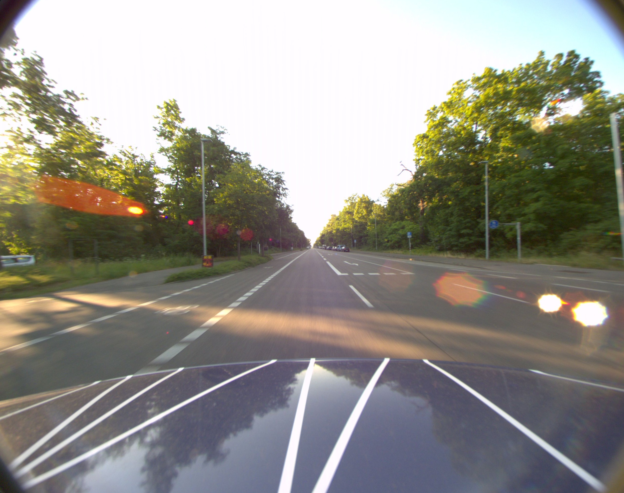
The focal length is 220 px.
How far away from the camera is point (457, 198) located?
2293cm

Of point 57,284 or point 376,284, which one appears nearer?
point 376,284

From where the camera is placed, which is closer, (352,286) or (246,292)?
(246,292)

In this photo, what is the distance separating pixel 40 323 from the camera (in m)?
5.60

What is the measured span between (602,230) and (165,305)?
23.5 metres

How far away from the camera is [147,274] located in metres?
14.7

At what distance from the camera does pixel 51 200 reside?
22.6 m

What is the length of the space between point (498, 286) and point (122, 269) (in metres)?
20.1

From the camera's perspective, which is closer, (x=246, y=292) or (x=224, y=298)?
(x=224, y=298)

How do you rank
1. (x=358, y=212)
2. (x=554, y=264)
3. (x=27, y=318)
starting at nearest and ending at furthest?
(x=27, y=318) < (x=554, y=264) < (x=358, y=212)

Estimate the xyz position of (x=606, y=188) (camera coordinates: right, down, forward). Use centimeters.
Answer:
(2211, -452, 1650)

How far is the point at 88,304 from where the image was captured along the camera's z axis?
7.74 metres

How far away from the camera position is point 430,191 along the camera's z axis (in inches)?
957

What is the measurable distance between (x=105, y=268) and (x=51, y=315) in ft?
30.6

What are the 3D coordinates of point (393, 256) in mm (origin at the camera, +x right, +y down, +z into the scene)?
(11390, 1108, 31238)

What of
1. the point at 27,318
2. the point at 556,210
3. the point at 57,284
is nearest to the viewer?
the point at 27,318

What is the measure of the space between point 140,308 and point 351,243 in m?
72.9

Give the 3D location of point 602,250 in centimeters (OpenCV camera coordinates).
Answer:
(1813, 10, 1373)

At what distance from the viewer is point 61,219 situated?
2208 cm

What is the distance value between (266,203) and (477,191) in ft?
66.7

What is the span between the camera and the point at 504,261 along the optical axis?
17.3 metres

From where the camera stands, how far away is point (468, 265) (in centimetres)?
1704

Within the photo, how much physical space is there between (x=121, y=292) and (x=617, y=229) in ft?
88.2
